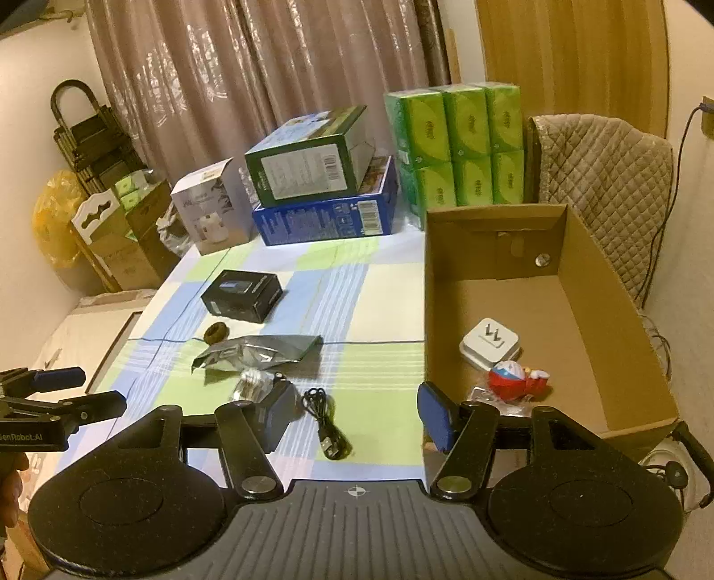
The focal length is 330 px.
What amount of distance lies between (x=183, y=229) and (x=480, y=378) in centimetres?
132.0

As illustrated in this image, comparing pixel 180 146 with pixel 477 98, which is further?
pixel 180 146

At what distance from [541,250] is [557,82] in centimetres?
42.9

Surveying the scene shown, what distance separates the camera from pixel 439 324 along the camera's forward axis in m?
0.450

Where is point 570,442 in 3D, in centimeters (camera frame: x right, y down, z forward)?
(5.7, 3.5, 7.0)

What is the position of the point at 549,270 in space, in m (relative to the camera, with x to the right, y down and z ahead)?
(0.305, -0.062, 0.462)

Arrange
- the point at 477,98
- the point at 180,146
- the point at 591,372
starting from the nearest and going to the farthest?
the point at 591,372 → the point at 477,98 → the point at 180,146

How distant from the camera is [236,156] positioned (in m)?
1.583

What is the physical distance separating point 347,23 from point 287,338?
4.641 ft

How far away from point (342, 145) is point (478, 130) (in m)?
0.246

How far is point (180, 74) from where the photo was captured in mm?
1246

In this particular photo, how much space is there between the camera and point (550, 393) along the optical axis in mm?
338

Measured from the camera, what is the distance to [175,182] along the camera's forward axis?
1.697m

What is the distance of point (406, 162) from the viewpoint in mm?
549

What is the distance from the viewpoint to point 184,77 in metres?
1.262

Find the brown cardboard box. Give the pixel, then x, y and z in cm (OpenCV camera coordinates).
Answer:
(594, 321), at (29.5, 1.5, 33.8)

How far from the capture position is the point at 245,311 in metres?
0.530
